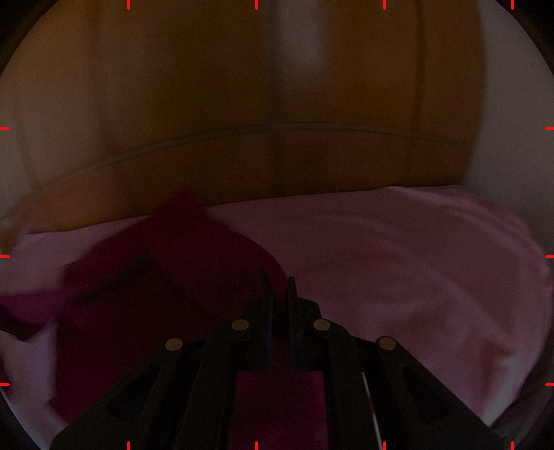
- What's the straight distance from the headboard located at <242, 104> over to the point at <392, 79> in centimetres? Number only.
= 39.2
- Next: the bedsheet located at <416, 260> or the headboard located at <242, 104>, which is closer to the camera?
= bedsheet
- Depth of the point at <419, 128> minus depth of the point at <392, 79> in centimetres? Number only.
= 8.8
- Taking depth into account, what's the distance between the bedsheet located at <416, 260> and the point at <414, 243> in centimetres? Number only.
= 4.5
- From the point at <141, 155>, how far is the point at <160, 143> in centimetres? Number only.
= 6.3
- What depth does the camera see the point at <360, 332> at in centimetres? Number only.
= 23.7
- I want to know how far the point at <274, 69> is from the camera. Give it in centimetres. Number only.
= 35.5
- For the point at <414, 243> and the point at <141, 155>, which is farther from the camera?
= point at <141, 155>
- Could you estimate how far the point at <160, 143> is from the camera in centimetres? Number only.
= 41.2
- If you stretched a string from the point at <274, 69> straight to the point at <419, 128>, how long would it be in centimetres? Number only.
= 44.4
